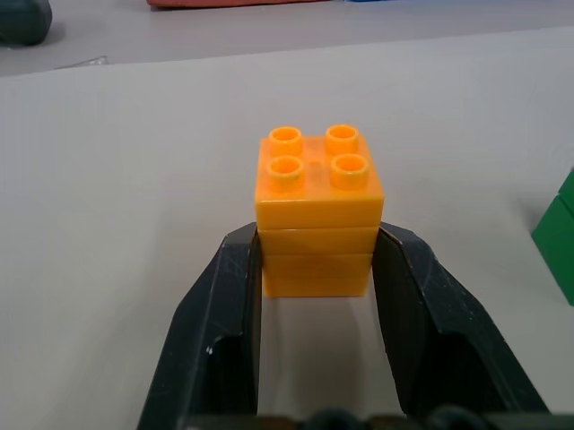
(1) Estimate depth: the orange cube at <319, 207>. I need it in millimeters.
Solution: about 85 millimeters
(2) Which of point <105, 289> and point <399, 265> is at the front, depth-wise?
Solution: point <399, 265>
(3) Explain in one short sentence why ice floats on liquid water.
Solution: Ice floats because it is less dense than liquid water.
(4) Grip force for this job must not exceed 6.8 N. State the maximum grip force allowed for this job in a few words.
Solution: 6.8 N
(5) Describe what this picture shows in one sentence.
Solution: Two black gripper fingers are on either side of an orange studded toy brick stack above a pale surface, with part of a green object at the right edge.
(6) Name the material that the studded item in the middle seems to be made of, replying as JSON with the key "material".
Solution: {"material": "plastic"}
